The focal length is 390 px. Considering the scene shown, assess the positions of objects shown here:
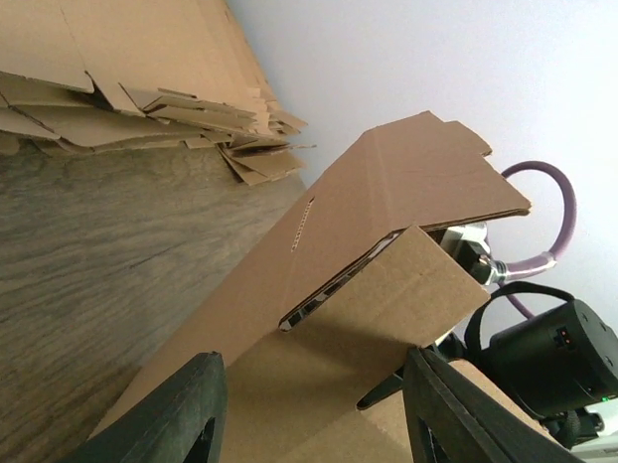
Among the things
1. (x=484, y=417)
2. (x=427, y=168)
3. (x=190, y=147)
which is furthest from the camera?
(x=190, y=147)

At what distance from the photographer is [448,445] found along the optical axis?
0.072 m

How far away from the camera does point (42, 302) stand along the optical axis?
246mm

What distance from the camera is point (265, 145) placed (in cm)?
52.6

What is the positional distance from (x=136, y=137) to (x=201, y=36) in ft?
0.699

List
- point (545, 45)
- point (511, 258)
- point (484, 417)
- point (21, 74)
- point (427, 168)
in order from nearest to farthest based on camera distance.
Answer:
point (484, 417)
point (427, 168)
point (21, 74)
point (545, 45)
point (511, 258)

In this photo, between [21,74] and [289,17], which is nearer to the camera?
[21,74]

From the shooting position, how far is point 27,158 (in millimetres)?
277

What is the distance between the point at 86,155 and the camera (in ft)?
1.057

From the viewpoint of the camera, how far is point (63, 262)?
10.54 inches

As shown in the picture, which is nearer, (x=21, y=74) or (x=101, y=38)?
(x=21, y=74)

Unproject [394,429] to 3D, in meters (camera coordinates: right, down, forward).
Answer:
(0.026, 0.059, 0.116)

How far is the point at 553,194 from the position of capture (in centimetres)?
60.1

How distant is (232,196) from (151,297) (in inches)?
7.74

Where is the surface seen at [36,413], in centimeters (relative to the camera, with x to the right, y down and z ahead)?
(-15.4, 10.3, 21.8)

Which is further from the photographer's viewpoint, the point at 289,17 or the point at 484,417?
the point at 289,17

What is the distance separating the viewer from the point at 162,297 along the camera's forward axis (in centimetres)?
32.7

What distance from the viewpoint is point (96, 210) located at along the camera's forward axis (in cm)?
30.8

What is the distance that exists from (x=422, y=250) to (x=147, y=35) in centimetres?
40.7

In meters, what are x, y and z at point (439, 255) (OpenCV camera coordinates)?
(0.034, 0.006, 0.100)

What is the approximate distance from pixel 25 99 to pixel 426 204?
312mm

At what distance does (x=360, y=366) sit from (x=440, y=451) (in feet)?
0.114

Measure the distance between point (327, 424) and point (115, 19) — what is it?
0.405 m
